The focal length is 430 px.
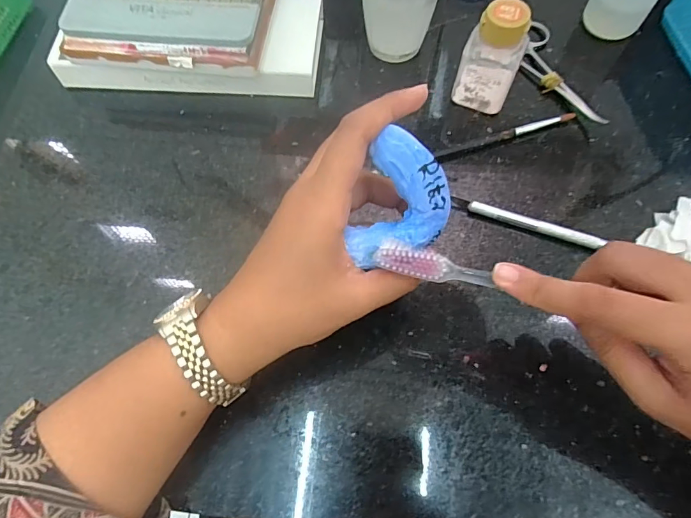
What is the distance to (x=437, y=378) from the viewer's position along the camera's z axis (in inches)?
10.73

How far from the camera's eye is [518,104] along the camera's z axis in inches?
14.38

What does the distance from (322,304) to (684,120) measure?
1.122ft

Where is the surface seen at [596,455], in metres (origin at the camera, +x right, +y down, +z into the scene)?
(0.147, 0.116, 0.252)

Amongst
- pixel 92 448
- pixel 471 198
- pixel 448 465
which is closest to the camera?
pixel 92 448

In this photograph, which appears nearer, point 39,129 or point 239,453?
point 239,453

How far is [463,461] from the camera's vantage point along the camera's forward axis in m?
0.252

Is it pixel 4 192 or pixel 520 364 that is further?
pixel 4 192

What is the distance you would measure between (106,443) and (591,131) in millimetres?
391

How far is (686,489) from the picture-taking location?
0.810 feet

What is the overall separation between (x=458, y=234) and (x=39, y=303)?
30.0 centimetres

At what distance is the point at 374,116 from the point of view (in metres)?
0.201

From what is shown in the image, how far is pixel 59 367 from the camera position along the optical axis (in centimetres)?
27.9

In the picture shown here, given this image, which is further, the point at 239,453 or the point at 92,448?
the point at 239,453

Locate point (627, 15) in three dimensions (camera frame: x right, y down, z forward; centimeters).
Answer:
(23.5, -20.2, 37.9)

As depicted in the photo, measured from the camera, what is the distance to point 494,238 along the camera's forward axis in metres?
0.314

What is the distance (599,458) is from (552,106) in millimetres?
265

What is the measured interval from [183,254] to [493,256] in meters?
0.222

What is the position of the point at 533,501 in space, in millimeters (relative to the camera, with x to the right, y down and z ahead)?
(107, 138, 242)

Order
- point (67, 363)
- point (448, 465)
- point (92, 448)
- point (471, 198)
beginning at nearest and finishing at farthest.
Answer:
point (92, 448), point (448, 465), point (67, 363), point (471, 198)

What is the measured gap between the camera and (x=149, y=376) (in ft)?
0.661

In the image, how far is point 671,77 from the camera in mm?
375

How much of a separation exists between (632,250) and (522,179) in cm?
15.3
